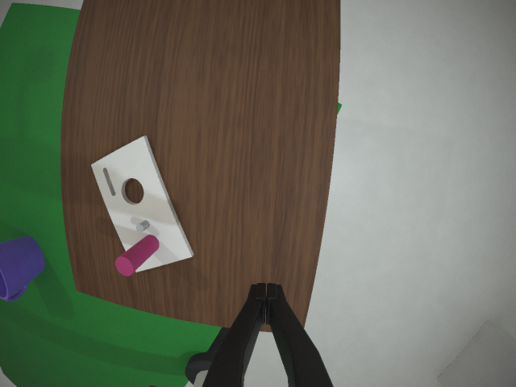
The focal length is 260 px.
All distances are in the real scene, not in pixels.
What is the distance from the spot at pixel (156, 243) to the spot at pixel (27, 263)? 261 millimeters
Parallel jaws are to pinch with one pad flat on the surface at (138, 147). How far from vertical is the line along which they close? 0°
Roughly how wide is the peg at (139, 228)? 10 millimeters
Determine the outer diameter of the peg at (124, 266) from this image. 23 millimeters
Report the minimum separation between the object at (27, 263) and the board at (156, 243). 202 millimeters
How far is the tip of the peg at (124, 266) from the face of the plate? 69 millimeters
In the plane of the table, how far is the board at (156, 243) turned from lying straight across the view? 70°
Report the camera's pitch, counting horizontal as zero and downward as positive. 79°
